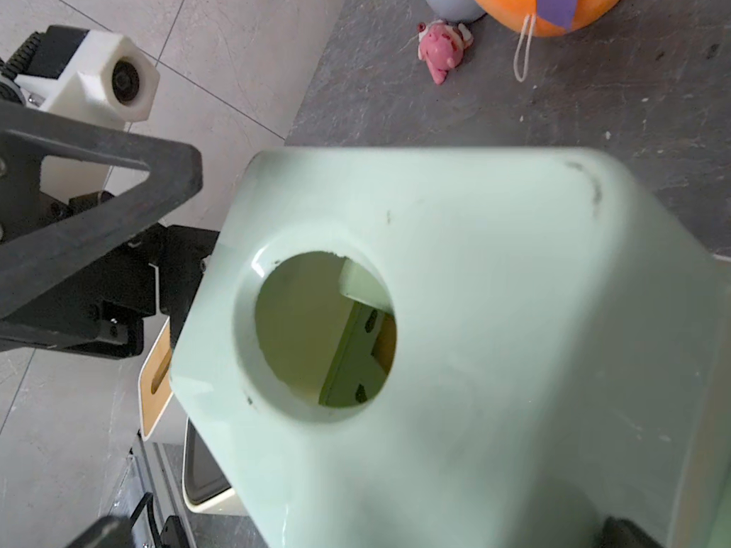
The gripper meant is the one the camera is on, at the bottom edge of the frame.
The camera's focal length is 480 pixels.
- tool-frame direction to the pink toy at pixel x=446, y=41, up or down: up
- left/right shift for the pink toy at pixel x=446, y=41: 6.1 centimeters right
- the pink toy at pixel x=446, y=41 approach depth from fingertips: 39.3 centimeters
